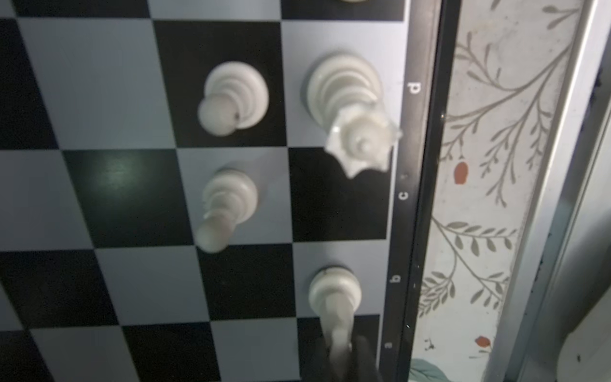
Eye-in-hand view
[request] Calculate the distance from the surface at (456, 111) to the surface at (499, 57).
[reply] approximately 2 centimetres
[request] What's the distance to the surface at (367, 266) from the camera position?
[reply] approximately 11 centimetres
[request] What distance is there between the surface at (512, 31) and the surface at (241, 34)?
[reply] approximately 8 centimetres
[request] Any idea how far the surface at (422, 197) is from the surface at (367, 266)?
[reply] approximately 3 centimetres
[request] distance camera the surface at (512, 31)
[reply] approximately 9 centimetres
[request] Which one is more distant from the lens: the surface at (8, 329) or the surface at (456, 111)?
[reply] the surface at (8, 329)
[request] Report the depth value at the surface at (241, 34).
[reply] approximately 8 centimetres
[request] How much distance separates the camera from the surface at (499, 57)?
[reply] approximately 10 centimetres
